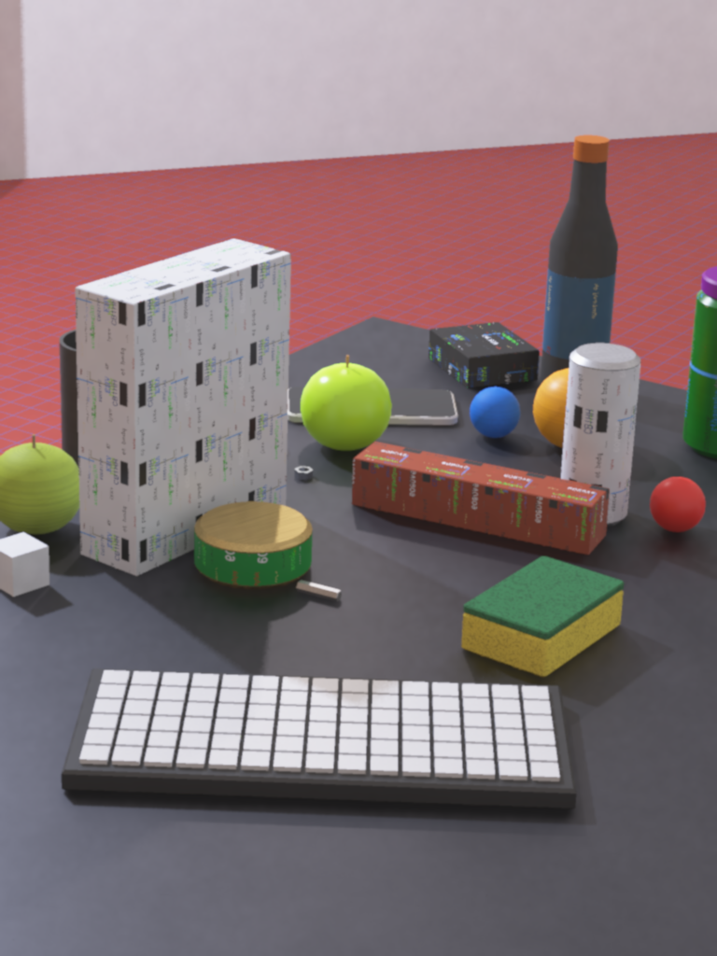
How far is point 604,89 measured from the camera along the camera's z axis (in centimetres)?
575.7

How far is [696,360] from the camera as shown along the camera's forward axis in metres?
1.722

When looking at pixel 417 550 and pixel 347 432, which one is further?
pixel 347 432

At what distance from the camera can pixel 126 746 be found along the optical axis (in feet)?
4.070

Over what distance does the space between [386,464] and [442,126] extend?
4.123 meters

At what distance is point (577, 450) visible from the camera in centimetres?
157.9

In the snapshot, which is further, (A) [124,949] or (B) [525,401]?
(B) [525,401]

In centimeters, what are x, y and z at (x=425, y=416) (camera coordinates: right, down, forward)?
(5.7, -5.2, 178.6)

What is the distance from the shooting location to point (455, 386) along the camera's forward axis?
1881mm

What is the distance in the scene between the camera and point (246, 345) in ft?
5.002

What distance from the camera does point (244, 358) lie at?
1.526 meters

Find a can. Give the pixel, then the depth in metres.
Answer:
(253,545), 1.466 metres

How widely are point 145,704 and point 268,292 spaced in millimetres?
373

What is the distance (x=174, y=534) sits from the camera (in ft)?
4.968

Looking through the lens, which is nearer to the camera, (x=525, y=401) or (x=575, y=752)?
(x=575, y=752)

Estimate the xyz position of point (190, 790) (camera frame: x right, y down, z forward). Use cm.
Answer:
(-9.8, 18.3, 121.8)

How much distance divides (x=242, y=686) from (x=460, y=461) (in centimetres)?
36.5

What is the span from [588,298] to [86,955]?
91.1 cm
